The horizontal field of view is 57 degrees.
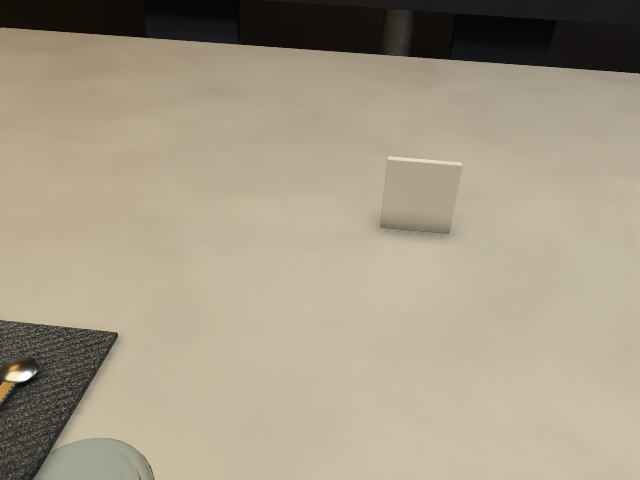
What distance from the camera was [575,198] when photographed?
1147mm

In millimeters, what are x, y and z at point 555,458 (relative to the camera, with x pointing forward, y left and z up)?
(626, -251, -233)

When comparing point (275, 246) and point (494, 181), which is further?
point (494, 181)

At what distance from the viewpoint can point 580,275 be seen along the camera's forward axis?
3.025ft

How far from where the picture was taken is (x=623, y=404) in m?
0.696

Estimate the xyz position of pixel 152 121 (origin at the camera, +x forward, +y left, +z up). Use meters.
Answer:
(1.390, 0.396, 0.280)

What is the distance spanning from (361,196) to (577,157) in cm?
54.9

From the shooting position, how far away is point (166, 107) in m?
1.474

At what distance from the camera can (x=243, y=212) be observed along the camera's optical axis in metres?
1.043

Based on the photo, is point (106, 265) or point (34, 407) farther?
point (106, 265)

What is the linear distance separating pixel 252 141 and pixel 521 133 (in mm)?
652

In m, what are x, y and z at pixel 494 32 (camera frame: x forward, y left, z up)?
(2.789, -0.827, 0.983)

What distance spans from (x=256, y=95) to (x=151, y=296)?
0.889 m

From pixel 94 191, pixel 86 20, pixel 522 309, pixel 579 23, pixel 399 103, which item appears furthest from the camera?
pixel 86 20

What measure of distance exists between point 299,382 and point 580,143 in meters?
1.022

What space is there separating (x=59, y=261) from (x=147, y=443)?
39.0cm

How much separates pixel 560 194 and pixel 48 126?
3.665ft

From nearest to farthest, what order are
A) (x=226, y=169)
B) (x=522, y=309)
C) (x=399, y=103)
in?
(x=522, y=309), (x=226, y=169), (x=399, y=103)

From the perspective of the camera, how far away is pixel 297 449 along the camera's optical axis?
622 millimetres

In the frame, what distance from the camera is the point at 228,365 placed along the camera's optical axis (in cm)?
72.2

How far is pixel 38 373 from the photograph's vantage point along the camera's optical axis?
0.686 metres

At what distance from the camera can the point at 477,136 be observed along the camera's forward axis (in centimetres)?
140.1
